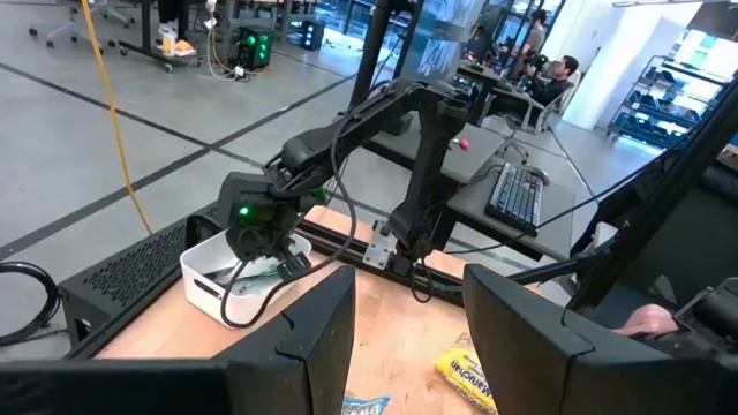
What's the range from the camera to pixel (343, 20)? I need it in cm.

552.9 cm

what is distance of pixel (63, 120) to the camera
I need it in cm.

259.4 cm

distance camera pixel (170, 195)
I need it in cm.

223.0 cm

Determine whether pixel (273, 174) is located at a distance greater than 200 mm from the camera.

yes

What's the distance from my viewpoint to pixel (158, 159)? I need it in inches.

99.4 in

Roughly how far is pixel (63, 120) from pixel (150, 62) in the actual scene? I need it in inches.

70.6 in

